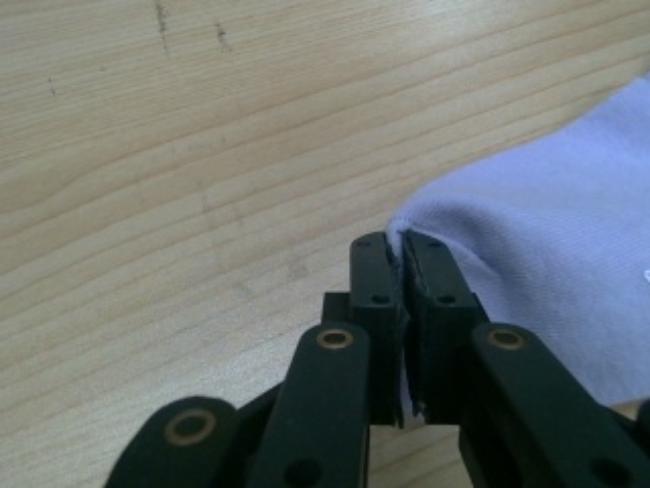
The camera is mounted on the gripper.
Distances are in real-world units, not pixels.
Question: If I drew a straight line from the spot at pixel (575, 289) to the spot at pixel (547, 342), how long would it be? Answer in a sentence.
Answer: The actual distance between the spot at pixel (575, 289) and the spot at pixel (547, 342) is close to 14 mm.

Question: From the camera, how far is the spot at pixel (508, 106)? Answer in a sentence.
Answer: From the viewpoint of this photo, the spot at pixel (508, 106) is 150 mm away.

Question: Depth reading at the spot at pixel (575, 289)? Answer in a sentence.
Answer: Measured from the camera, the spot at pixel (575, 289) is 98 mm away.

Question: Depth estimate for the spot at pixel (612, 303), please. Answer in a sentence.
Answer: As far as I can tell, the spot at pixel (612, 303) is 97 mm from the camera.

